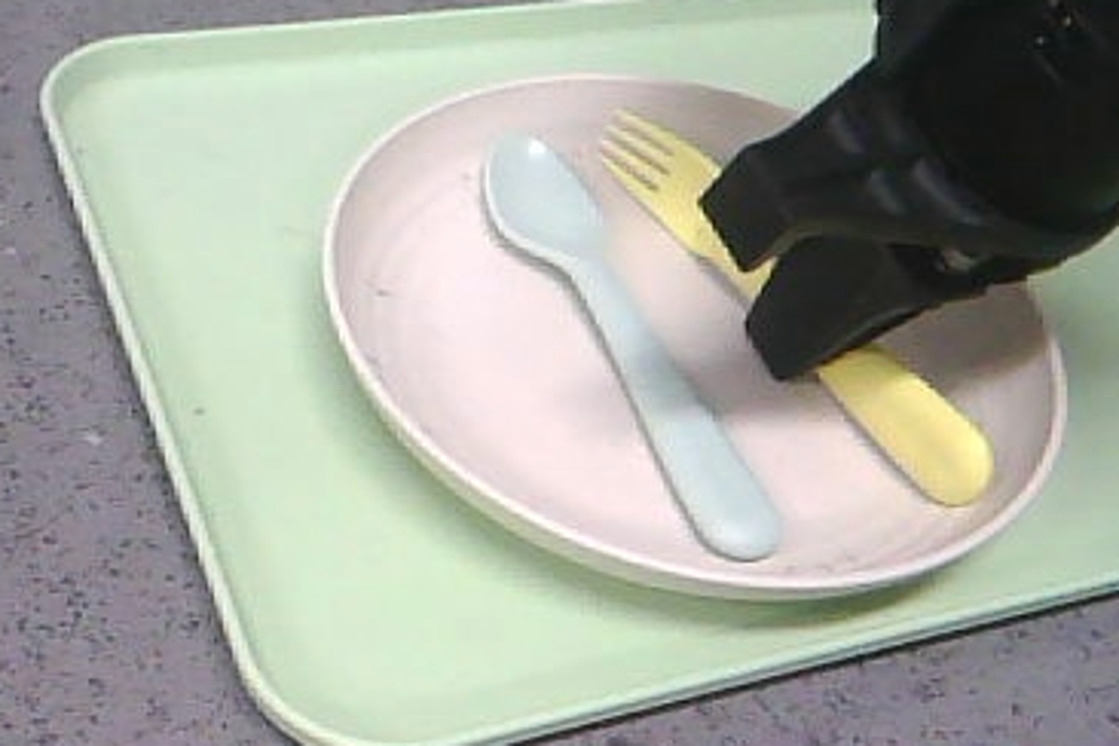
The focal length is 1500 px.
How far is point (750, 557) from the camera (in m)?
0.363
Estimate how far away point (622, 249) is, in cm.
44.1
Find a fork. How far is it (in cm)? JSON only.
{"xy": [927, 438], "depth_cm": 37.9}
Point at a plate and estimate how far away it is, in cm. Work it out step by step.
Pixel: (472, 347)
Opposite edges: (391, 131), (961, 555)
Apparent size = sqrt((961 - 391)**2 + (555 - 131)**2) = 710 px
Physical size ~ 19.3 cm
Distance from the camera = focal length * physical size / apparent size = 1500 * 19.3 / 710 = 40.8 cm
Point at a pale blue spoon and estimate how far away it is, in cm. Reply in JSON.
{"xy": [545, 212], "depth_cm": 43.4}
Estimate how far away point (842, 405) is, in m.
0.408
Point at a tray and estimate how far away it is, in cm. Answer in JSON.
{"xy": [395, 625], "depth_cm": 34.7}
